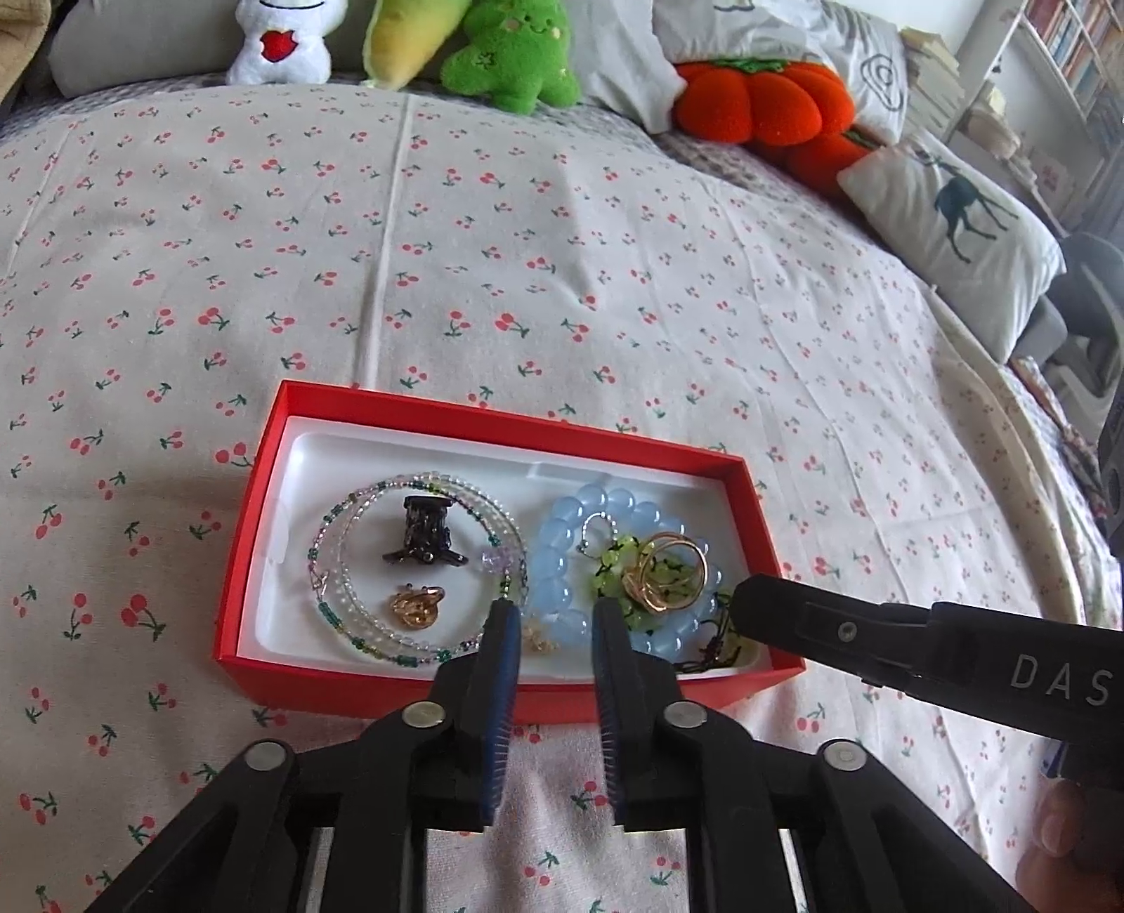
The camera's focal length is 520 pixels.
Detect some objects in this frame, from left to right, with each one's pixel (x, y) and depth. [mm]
red box: [293, 687]; 112 mm
gold ring: [416, 609]; 145 mm
thin beaded bracelet: [506, 553]; 166 mm
green plush toy: [516, 53]; 422 mm
thin beaded bracelet: [550, 595]; 160 mm
white pillow: [619, 64]; 542 mm
gold ring: [635, 582]; 170 mm
orange pumpkin plush: [795, 115]; 579 mm
book: [923, 109]; 742 mm

